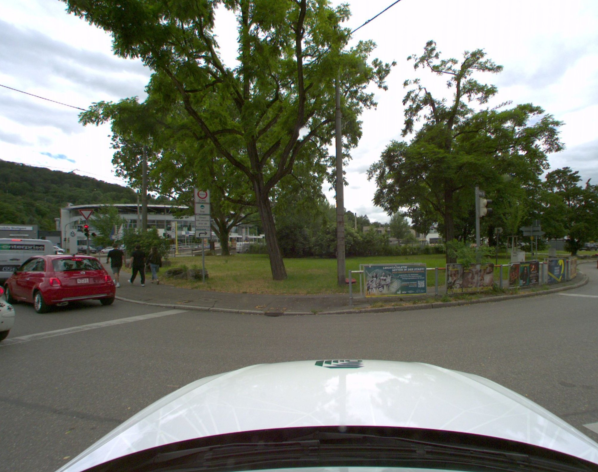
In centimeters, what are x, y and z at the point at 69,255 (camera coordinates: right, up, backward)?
(-665, -60, -943)

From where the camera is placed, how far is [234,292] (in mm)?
10871

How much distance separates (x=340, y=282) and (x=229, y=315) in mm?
4206

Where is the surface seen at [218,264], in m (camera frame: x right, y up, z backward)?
(-5.70, -2.10, -22.00)

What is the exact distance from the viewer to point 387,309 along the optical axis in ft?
24.7

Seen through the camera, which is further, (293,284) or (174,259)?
(174,259)

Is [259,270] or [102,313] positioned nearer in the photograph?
[102,313]

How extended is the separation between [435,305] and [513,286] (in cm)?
355

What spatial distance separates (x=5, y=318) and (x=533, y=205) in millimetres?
35306

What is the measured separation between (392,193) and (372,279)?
873cm

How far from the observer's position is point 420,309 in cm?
755

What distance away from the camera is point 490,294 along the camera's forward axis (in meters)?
8.25

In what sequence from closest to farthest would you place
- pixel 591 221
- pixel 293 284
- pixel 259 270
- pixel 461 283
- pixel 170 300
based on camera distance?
1. pixel 461 283
2. pixel 170 300
3. pixel 293 284
4. pixel 259 270
5. pixel 591 221

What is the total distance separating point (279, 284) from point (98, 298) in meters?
5.55

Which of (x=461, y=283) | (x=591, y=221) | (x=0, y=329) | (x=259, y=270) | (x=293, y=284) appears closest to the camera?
(x=0, y=329)

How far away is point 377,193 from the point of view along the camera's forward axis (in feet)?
51.4

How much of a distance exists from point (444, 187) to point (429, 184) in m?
0.84

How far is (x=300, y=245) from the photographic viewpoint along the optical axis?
32.2 metres

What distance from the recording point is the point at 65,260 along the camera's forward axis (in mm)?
8757

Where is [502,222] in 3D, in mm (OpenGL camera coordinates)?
(18903, 1265, -24835)

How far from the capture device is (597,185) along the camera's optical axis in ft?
104

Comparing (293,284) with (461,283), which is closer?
(461,283)

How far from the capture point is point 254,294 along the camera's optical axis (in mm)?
10470
